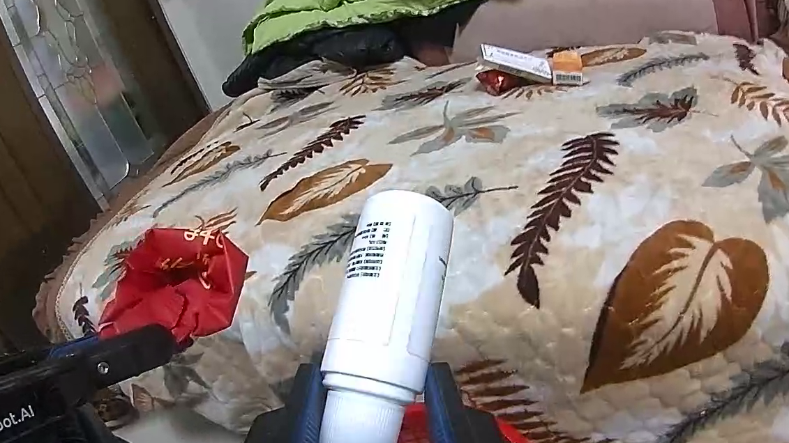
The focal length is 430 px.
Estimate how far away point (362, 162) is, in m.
0.517
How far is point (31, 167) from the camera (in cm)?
86.8
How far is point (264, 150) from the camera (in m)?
0.690
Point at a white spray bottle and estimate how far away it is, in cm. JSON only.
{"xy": [388, 317], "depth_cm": 11.3}
